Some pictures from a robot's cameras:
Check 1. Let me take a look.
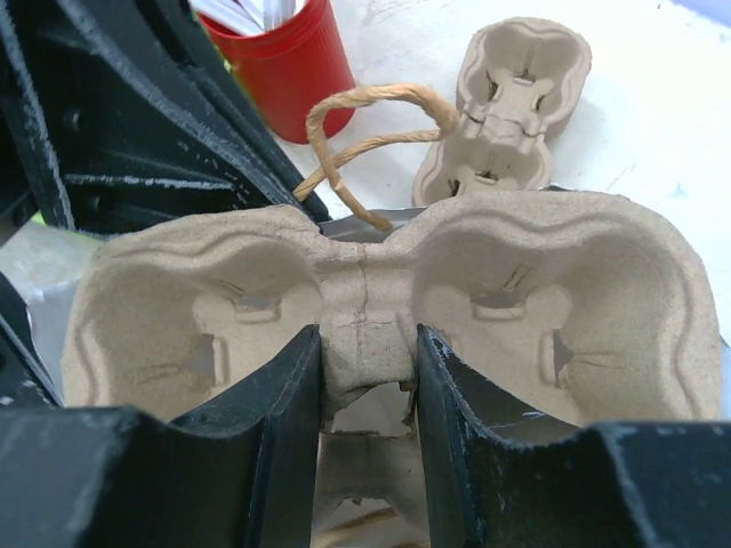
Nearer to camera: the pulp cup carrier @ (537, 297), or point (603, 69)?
The pulp cup carrier @ (537, 297)
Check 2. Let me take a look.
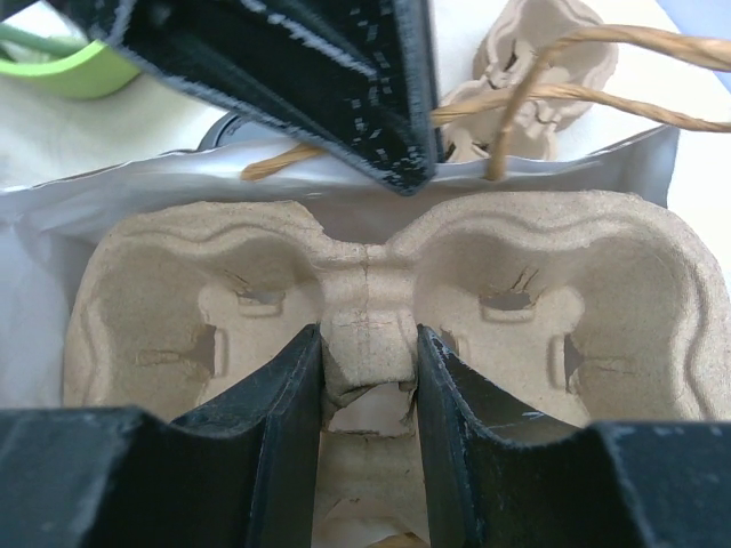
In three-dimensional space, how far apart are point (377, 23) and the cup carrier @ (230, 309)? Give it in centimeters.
11.2 cm
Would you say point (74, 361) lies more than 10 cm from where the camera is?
Yes
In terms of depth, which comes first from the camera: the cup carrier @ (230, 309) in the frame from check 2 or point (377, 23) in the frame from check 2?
Point (377, 23) in the frame from check 2
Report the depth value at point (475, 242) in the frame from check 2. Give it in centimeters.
13.8 cm
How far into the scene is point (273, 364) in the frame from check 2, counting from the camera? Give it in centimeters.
10.6 cm
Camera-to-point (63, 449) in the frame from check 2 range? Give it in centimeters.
3.2 cm
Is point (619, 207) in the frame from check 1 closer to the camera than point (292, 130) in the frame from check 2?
No
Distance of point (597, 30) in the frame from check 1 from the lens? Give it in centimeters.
46.8 cm
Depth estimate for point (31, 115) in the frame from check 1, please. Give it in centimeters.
11.5 cm
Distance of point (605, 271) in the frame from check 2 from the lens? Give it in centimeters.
14.8 cm
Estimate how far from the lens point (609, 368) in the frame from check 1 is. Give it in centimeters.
15.1 cm
